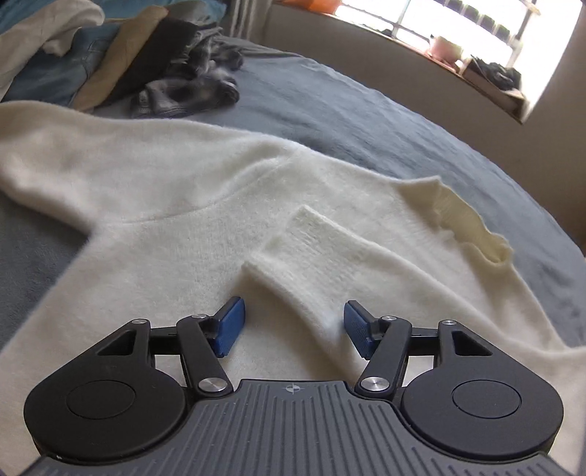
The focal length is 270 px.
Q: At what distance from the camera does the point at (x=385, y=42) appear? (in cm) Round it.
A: ~101cm
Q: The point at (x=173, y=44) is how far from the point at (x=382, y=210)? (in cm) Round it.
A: ~39cm
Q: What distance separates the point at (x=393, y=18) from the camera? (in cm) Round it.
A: ~135cm
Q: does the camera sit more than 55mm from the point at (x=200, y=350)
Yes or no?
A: yes
